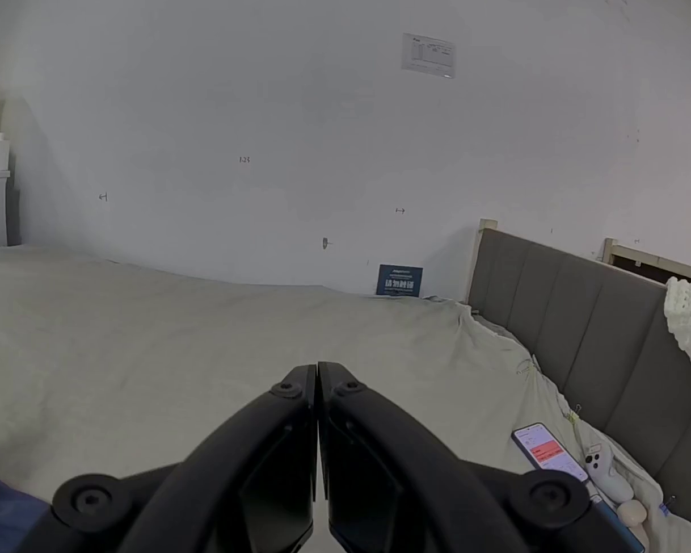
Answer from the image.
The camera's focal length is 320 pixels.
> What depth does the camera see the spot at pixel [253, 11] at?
93.2 centimeters
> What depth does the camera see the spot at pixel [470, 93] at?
109.5 centimeters
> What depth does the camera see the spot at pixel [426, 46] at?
102.8 centimeters
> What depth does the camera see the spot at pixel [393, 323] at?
96.3 centimeters
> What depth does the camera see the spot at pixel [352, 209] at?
119.5 centimeters
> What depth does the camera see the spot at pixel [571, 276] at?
64.8 centimeters
